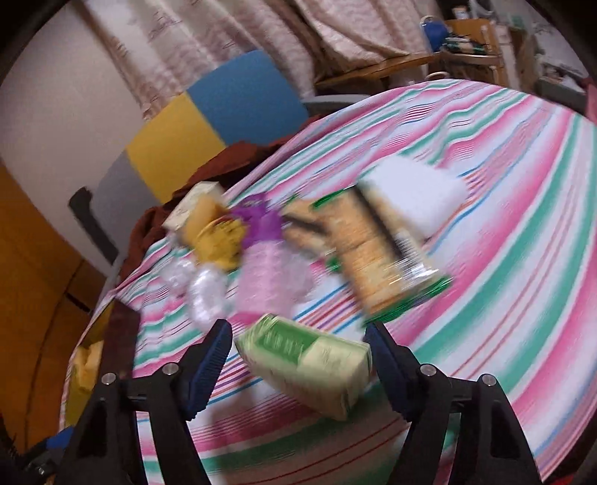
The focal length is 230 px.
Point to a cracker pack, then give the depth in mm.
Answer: [376, 253], 134 millimetres
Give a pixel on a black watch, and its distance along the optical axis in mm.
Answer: No black watch in view, so I can't say.
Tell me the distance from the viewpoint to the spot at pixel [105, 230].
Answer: 856 millimetres
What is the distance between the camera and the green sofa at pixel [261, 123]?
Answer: The camera can't see the green sofa from here.
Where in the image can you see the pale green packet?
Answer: [306, 362]
